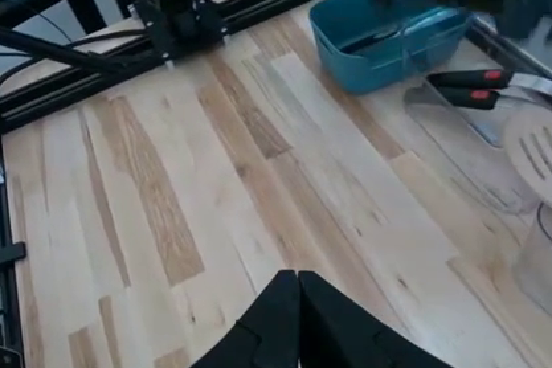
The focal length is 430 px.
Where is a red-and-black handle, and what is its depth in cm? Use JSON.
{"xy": [487, 78], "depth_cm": 51.0}
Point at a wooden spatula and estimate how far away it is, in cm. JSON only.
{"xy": [546, 154], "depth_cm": 37.2}
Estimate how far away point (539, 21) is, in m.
0.260
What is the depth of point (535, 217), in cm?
47.4
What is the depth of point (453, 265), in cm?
46.3
